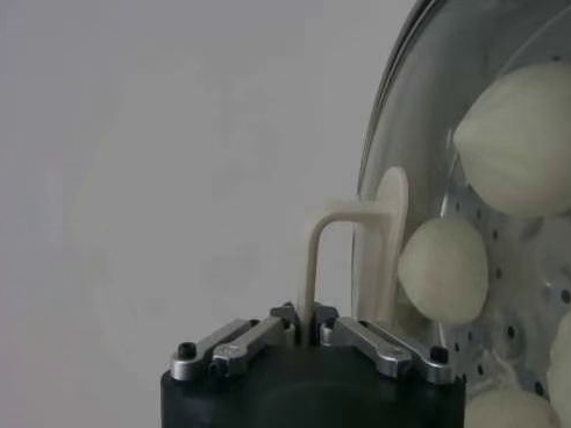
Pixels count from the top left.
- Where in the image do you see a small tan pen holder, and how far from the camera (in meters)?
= no small tan pen holder in this image
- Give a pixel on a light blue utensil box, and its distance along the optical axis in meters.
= light blue utensil box not visible
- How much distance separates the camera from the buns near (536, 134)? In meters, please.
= 0.156
